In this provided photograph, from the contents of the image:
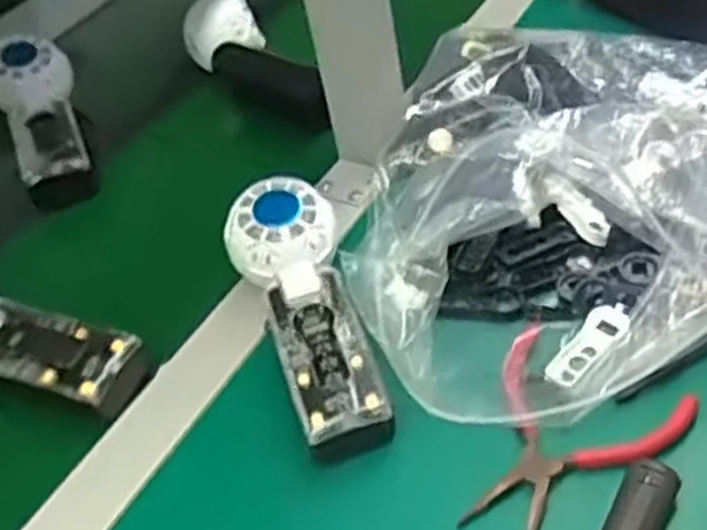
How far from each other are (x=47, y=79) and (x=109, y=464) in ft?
1.182

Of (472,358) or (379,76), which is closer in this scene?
(472,358)

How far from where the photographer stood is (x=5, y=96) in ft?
2.301

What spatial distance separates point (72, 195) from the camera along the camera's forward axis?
63.2 centimetres

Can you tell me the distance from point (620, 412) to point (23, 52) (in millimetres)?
520

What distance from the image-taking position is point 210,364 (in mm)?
481

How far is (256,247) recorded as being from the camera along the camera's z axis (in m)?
0.496

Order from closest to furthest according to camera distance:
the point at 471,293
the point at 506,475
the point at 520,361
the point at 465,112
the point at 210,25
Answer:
the point at 506,475, the point at 520,361, the point at 471,293, the point at 465,112, the point at 210,25

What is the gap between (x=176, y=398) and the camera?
469 mm

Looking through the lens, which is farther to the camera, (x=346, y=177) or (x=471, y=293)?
(x=346, y=177)

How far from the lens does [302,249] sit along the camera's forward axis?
0.495 metres

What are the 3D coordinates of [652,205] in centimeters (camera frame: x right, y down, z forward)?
(17.8, -3.5, 50.6)

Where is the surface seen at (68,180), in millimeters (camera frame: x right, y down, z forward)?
(-197, -59, 628)

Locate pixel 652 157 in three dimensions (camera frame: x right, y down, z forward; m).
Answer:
(0.183, -0.066, 0.518)

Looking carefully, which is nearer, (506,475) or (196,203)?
(506,475)

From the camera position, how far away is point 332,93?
0.586 meters

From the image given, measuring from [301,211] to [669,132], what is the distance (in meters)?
0.231

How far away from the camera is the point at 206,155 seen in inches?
27.16

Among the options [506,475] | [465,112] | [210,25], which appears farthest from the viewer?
[210,25]

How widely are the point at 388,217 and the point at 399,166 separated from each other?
4.7cm

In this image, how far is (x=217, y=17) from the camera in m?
0.696

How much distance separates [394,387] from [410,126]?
0.690 feet

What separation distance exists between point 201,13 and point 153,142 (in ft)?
0.363
